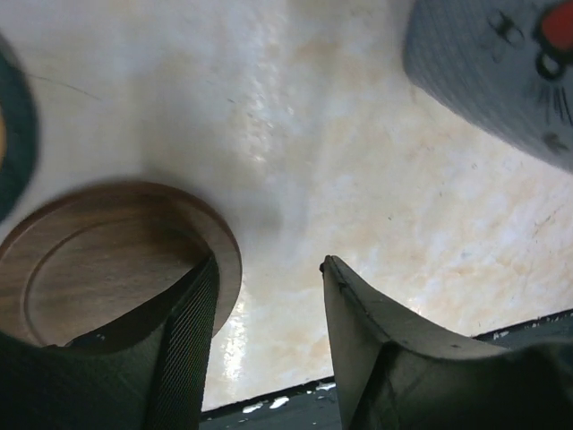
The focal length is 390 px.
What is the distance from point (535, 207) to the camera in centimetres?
24.4

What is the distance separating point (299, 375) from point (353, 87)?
0.159m

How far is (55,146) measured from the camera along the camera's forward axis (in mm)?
113

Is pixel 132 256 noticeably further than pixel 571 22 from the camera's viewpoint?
Yes

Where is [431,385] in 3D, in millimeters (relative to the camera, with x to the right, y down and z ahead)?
(19, 23, 52)

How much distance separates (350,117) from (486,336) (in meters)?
0.232

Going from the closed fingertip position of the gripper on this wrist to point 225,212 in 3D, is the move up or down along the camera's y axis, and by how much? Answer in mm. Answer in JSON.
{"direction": "up", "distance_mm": 20}

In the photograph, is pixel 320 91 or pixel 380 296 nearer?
pixel 380 296

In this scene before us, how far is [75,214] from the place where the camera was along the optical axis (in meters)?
0.122

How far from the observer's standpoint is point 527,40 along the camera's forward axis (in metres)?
0.097

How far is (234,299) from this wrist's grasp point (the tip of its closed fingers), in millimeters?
30

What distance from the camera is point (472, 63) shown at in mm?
116

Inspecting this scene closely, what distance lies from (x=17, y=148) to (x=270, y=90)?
0.266 ft

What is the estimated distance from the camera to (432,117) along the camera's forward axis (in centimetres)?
17.3

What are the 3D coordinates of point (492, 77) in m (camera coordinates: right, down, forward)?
(0.057, -0.038, 0.110)

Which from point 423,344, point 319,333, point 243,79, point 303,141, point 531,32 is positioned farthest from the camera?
point 319,333

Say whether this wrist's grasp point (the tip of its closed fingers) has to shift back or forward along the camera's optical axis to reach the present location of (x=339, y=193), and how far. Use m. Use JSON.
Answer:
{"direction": "forward", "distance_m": 0.022}

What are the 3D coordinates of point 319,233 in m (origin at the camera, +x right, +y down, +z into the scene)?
(0.015, 0.008, 0.177)

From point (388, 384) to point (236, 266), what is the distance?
10.0 centimetres

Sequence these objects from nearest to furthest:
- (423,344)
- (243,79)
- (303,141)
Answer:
(423,344), (243,79), (303,141)

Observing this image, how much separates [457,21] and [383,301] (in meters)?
0.089

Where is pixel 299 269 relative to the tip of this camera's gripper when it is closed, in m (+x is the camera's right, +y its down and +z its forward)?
(0.013, 0.006, 0.033)

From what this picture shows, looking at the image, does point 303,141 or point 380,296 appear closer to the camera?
point 380,296

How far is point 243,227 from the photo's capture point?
0.157 m

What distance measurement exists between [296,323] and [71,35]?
15.6 cm

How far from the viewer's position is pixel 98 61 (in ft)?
0.355

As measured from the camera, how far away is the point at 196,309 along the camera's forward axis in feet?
0.346
